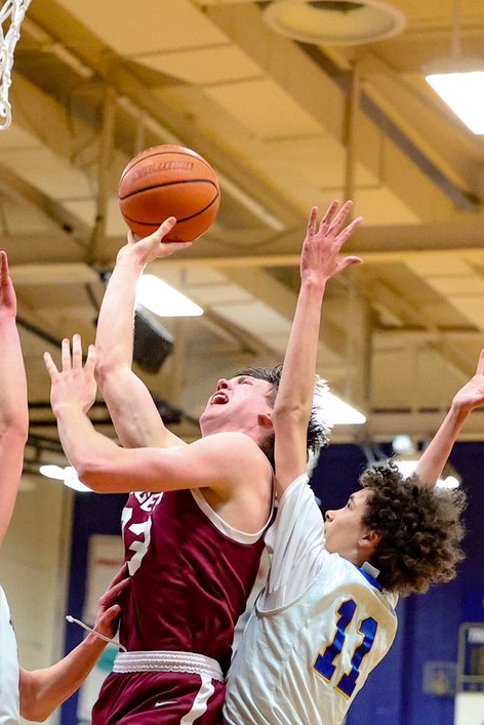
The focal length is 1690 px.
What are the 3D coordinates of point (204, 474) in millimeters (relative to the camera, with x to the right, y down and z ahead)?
(-91, 272, 4119)

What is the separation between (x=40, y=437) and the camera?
18.5 m

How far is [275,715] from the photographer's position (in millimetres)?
4136

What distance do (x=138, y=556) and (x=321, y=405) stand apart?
783 millimetres

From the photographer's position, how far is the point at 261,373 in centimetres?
468

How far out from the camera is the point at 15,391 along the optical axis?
453 cm

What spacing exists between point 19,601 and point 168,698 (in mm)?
16779

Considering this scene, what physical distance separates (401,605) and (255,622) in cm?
1514

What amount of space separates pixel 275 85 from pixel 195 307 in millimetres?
2542

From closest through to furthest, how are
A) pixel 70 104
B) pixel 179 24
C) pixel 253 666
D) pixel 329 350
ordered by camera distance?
pixel 253 666
pixel 179 24
pixel 70 104
pixel 329 350

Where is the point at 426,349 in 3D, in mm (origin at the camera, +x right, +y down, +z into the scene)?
(2018, -146, 18563)

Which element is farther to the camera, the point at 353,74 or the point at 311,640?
the point at 353,74

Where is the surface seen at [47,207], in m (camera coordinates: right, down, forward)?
(-1.58, -1.26, 13.79)

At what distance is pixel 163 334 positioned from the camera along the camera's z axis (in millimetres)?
13198

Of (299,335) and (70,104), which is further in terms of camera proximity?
(70,104)

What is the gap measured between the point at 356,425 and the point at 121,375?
13.1m

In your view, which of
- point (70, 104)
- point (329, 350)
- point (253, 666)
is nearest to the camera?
point (253, 666)

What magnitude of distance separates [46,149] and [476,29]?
11.4 ft

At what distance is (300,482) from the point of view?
4303 mm

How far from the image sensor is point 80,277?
12.8m

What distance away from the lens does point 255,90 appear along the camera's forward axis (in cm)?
1219

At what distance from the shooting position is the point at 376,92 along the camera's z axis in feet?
42.2

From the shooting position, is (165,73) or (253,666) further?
(165,73)
